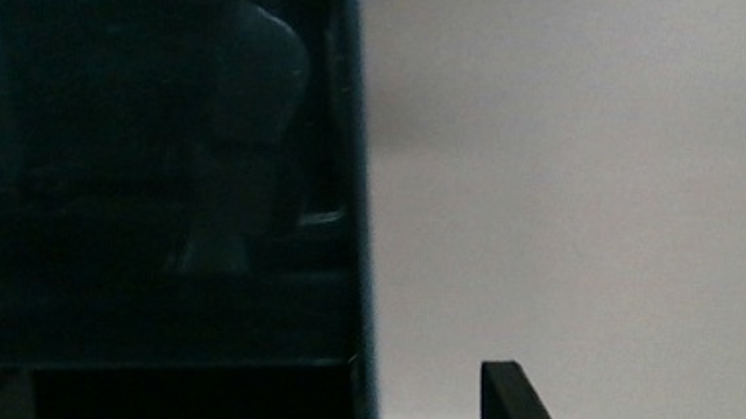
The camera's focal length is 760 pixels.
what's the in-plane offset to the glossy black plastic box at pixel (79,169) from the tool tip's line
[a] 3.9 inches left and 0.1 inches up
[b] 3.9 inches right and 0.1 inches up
[a]
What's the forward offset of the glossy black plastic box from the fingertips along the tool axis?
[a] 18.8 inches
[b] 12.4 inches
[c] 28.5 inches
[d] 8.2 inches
[d]
